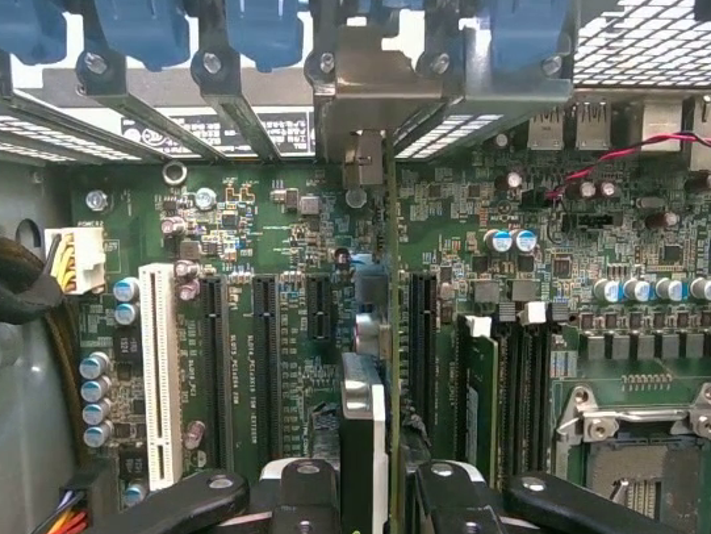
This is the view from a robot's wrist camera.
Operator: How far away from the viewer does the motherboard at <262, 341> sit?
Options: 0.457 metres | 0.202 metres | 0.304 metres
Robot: 0.202 metres
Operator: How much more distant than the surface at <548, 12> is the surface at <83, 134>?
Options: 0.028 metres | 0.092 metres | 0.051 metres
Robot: 0.051 metres
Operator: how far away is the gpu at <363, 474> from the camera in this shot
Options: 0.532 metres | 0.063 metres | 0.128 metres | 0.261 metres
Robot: 0.128 metres
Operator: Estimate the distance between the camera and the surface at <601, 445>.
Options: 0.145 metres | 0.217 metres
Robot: 0.217 metres
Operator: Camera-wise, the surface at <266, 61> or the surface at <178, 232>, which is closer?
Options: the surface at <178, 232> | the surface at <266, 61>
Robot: the surface at <266, 61>
